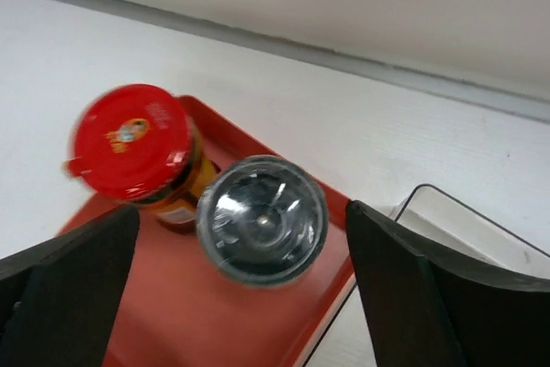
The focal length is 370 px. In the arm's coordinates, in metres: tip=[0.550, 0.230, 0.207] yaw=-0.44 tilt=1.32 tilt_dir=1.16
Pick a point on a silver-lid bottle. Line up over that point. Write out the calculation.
Silver-lid bottle: at (261, 221)
Where the gripper would land: (249, 228)
Error right in the picture: about 0.006 m
Error up in the picture: about 0.004 m
Picture right, in the arm's axes = (cos(yaw), sin(yaw)) = (cos(-0.44), sin(-0.44)) = (0.905, -0.426)
Picture up, in the arm's axes = (-sin(yaw), cos(yaw)) = (0.426, 0.905)
Move = error right * picture right + error up * picture up = 0.006 * (0.905, -0.426) + 0.004 * (0.426, 0.905) = (0.007, 0.001) m
Goal = tip + move = (0.550, 0.230) + (0.007, 0.001) = (0.557, 0.231) m
Length of the move = sqrt(0.007^2 + 0.001^2) = 0.007 m
Lined up already (within 0.02 m)? 0.007 < 0.02, so yes
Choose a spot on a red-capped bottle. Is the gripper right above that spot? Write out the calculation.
Red-capped bottle: at (131, 143)
Where the gripper would land: (249, 228)
Error right in the picture: about -0.059 m
Error up in the picture: about 0.044 m
Picture right, in the arm's axes = (cos(yaw), sin(yaw)) = (cos(-0.44), sin(-0.44)) = (0.905, -0.426)
Picture up, in the arm's axes = (-sin(yaw), cos(yaw)) = (0.426, 0.905)
Move = error right * picture right + error up * picture up = -0.059 * (0.905, -0.426) + 0.044 * (0.426, 0.905) = (-0.035, 0.065) m
Goal = tip + move = (0.550, 0.230) + (-0.035, 0.065) = (0.515, 0.295) m
Length of the move = sqrt((-0.035)^2 + 0.065^2) = 0.074 m
Lined up (within 0.02 m)? 0.074 >= 0.02, so no
